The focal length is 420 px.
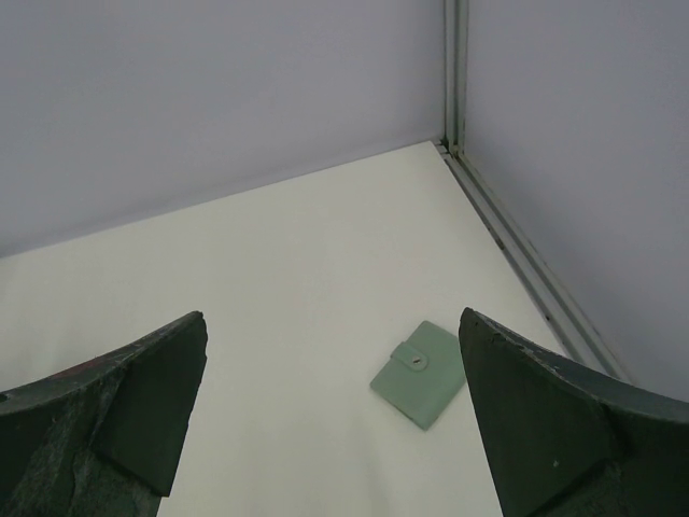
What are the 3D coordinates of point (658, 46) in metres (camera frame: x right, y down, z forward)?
(0.249, -0.170, 0.330)

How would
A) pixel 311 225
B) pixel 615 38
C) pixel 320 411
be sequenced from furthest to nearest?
pixel 311 225
pixel 320 411
pixel 615 38

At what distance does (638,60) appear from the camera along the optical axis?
35.2 cm

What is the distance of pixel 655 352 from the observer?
42.5 cm

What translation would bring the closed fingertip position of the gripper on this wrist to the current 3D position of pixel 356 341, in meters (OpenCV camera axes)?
(0.019, 0.077, 0.363)

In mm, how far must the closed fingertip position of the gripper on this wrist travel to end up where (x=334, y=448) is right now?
332

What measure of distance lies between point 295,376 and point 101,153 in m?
0.50

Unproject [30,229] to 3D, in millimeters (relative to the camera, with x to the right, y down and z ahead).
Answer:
(-569, -58, 757)

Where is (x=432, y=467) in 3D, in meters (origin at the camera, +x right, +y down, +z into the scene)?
(0.085, 0.198, 0.404)

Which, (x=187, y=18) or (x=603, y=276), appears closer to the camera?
(x=603, y=276)

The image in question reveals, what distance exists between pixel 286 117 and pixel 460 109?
30.6 cm

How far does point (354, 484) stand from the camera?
0.41m

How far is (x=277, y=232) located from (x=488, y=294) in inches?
13.21

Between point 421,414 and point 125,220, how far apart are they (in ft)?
2.10

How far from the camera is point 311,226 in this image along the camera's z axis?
66.9 cm

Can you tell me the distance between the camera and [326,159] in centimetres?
79.1

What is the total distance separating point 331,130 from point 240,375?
1.489 feet

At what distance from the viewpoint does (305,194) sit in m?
0.73

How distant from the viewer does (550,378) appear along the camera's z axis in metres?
0.09

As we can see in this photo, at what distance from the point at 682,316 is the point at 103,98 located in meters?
0.78

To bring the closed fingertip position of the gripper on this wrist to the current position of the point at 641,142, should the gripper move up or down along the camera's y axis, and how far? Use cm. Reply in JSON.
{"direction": "up", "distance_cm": 12.7}

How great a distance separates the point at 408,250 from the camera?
1.960ft

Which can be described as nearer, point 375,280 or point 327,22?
point 375,280

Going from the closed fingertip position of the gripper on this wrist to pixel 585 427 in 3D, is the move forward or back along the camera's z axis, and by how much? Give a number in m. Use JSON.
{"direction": "back", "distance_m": 0.074}

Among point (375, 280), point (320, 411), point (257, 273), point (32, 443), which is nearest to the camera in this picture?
point (32, 443)

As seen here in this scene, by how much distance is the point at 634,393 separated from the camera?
0.262 feet

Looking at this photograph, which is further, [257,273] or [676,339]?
[257,273]
